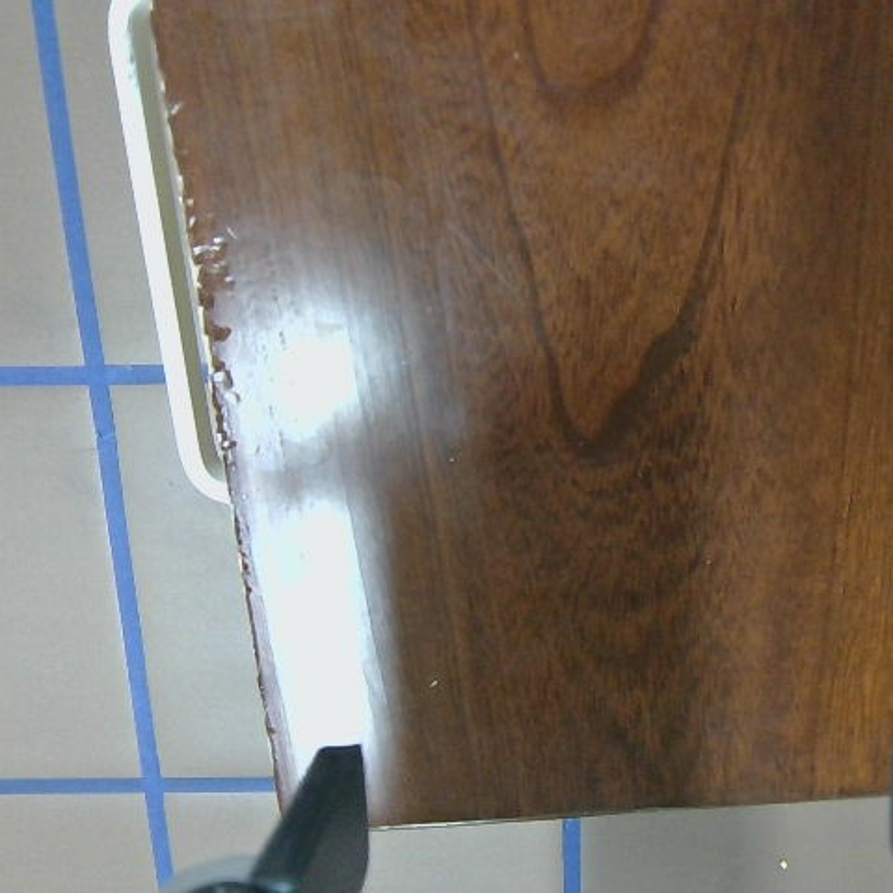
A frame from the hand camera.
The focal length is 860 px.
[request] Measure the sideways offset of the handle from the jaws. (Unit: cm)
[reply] left by 14.1 centimeters
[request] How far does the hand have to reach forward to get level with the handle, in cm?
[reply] 11.7 centimeters
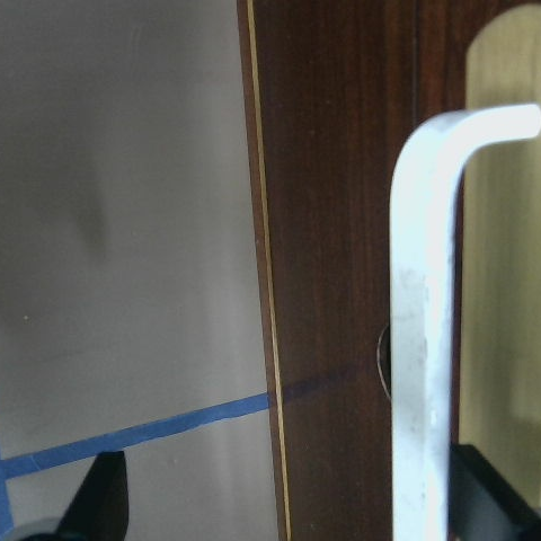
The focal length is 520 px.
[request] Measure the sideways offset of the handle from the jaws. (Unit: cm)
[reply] right by 2.8 centimeters
